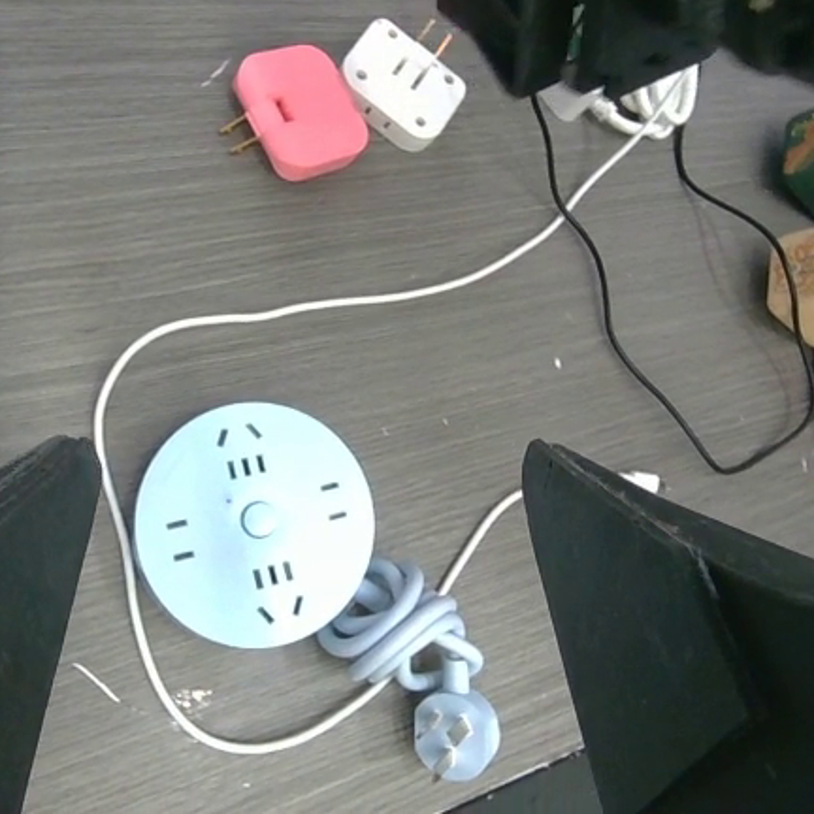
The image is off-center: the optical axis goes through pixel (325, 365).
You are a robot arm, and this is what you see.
where's the plug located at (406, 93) relative to the fingertips? xyz in inches, axes x right, y down, z forward

(1.8, -6.5, 9.8)

